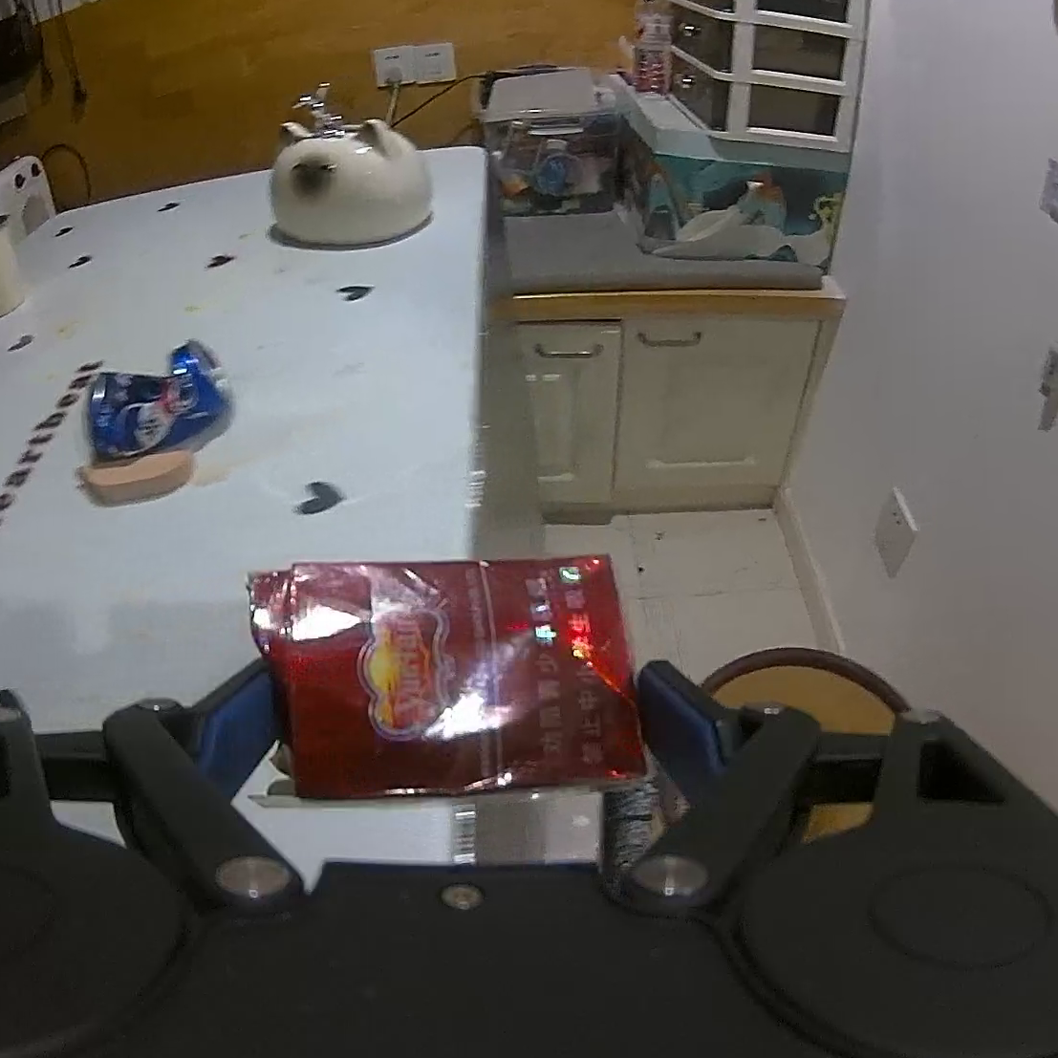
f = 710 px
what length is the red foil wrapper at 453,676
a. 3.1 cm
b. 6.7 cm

b

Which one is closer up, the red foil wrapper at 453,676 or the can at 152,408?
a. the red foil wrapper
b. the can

a

